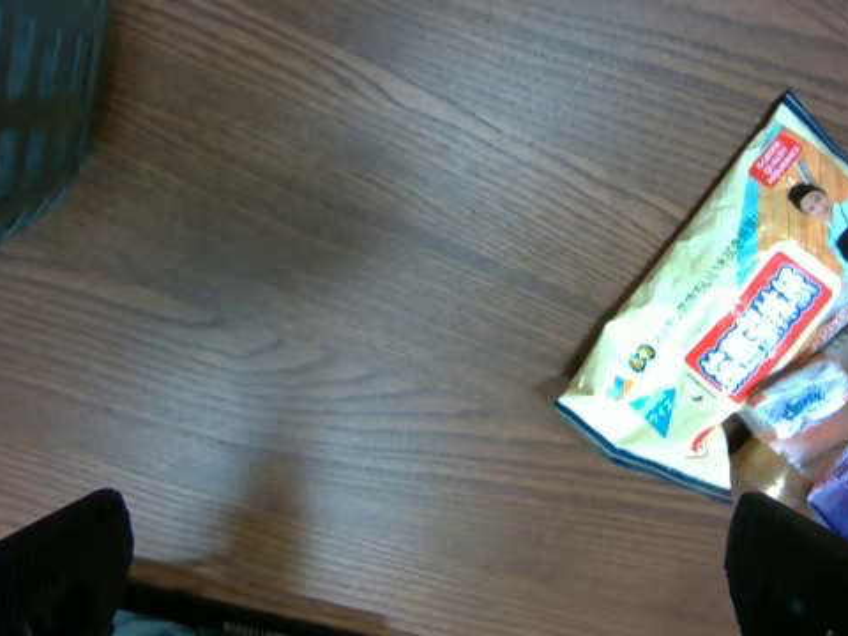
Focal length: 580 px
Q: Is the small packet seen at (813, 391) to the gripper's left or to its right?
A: Right, judging by the image.
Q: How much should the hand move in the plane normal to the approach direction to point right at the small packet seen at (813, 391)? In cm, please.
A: The in-plane displacement from the gripper axis to the small packet seen at (813, 391) amounts to 22.3 cm to the right and 10.7 cm down.
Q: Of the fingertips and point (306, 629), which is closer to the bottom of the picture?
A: Point (306, 629) is nearer the bottom of the picture than the fingertips.
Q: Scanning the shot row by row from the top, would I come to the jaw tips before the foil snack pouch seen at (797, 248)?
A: No.
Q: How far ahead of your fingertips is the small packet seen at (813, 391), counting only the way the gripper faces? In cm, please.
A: About 20.3 cm.
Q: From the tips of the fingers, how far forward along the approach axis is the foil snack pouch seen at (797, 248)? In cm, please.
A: 24.3 cm in the pointing direction.
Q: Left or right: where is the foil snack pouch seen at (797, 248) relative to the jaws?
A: Right, as far as I can tell.
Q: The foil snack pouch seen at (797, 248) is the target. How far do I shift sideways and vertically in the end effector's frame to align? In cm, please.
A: Move 21.7 cm to the right and 3.5 cm down.
